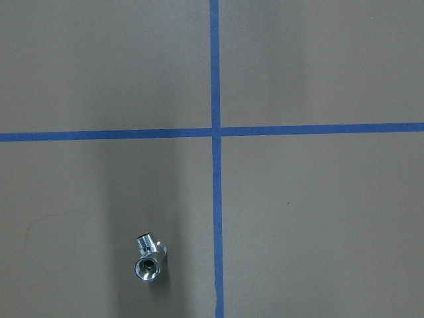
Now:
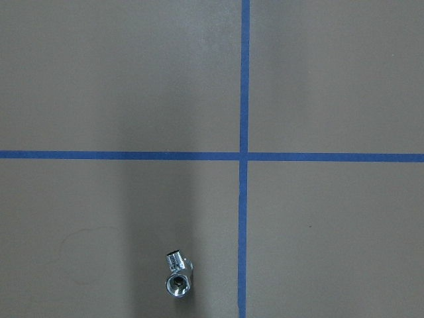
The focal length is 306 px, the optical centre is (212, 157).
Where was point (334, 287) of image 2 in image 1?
[315, 265]
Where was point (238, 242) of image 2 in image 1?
[214, 222]
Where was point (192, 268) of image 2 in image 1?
[166, 252]
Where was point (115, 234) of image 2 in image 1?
[83, 219]
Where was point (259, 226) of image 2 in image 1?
[235, 205]
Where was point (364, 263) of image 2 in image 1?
[345, 239]
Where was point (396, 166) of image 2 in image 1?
[377, 137]
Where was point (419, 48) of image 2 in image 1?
[399, 10]
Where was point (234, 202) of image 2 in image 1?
[208, 181]
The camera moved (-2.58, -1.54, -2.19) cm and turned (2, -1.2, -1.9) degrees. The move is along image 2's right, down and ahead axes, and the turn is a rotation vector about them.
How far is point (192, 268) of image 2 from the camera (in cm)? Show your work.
Same point in image 1: (166, 252)
Lens distortion: small
With the camera's turn undone = (166, 252) rotated by (-2, 1.2, 1.9) degrees = (169, 262)
Parallax in x = 169 - 192 = -23 px
Pixels from centre = 169 - 212 = -43 px
Depth = (focal length * move right - pixels from centre * move ahead) / parallax = (306 * (-2.58) - (-43) * (-2.19)) / (-23) = (-789.48 - 94.17) / (-23) = -883.65 / (-23) = 38.4 cm
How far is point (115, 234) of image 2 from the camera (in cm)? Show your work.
Same point in image 1: (83, 219)
Lens distortion: small
With the camera's turn undone = (83, 219) rotated by (-2, 1.2, 1.9) degrees = (87, 225)
Parallax in x = 87 - 115 = -28 px
Pixels from centre = 87 - 212 = -125 px
Depth = (focal length * move right - pixels from centre * move ahead) / parallax = (306 * (-2.58) - (-125) * (-2.19)) / (-28) = (-789.48 - 273.75) / (-28) = -1063.23 / (-28) = 38.0 cm
